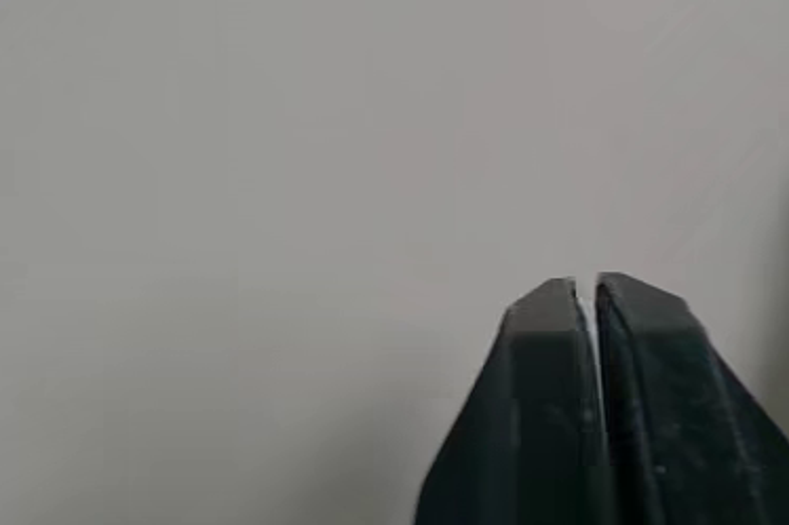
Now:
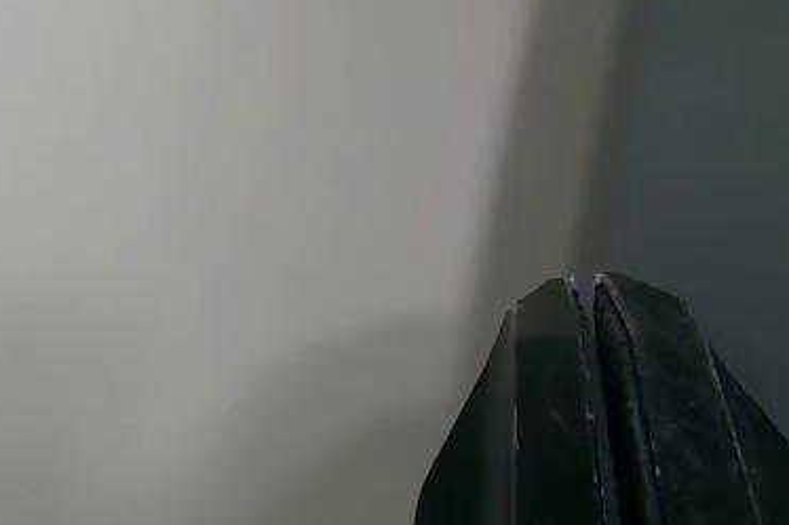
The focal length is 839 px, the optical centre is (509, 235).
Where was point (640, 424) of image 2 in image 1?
on the gripper
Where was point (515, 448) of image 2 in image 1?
on the gripper
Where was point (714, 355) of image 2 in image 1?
on the gripper
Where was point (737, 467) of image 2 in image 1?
on the gripper
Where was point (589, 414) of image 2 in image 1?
on the gripper
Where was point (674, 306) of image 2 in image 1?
on the gripper
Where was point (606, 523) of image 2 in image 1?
on the gripper
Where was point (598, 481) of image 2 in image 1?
on the gripper
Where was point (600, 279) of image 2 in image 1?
on the gripper
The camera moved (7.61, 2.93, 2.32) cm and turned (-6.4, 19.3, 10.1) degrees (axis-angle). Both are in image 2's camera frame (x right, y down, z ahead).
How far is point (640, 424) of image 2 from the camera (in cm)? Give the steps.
Same point in image 1: it moves with the camera, so can't triangulate
Depth by eye: about 6.6 cm
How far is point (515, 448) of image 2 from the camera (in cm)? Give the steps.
Same point in image 1: it moves with the camera, so can't triangulate
Depth by eye: about 6.5 cm
